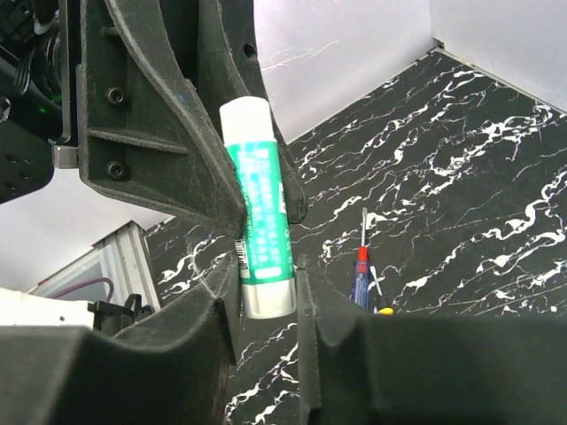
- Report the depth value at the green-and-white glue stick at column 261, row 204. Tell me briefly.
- 12.8 cm from the camera.
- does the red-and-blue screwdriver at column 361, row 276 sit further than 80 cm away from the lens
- no
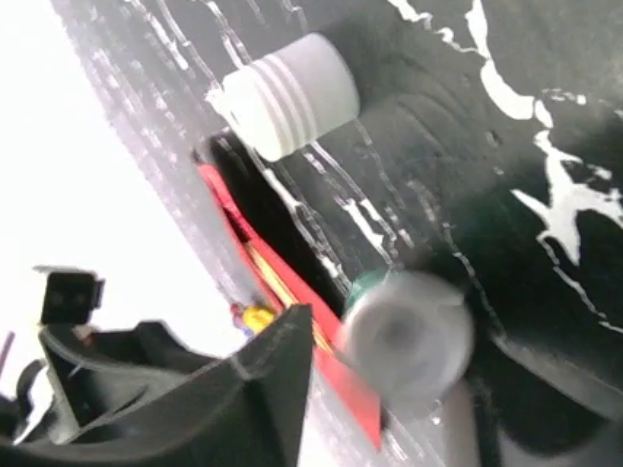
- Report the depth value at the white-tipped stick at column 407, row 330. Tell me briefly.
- 12.2 cm from the camera.
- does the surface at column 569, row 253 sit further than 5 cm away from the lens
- yes
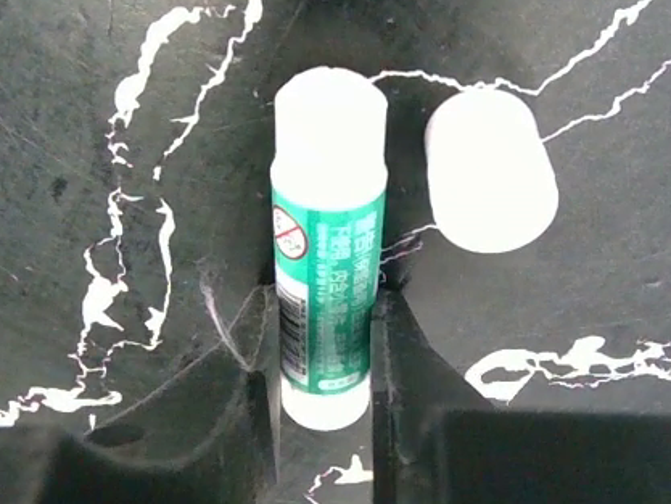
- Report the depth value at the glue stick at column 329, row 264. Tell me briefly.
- 12.0 cm from the camera.
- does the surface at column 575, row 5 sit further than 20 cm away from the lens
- no
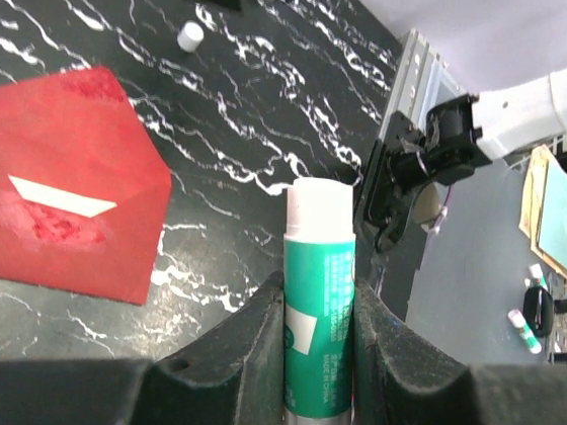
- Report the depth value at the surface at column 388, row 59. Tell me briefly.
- 68.3 cm from the camera.
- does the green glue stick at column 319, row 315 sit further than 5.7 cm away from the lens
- yes
